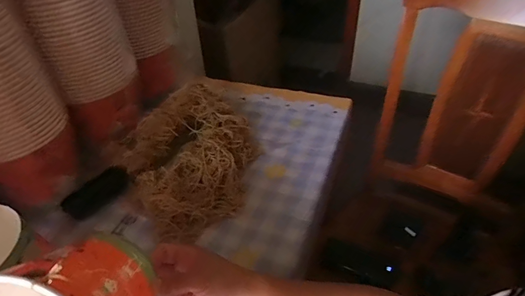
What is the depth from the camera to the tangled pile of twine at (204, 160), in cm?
63.7
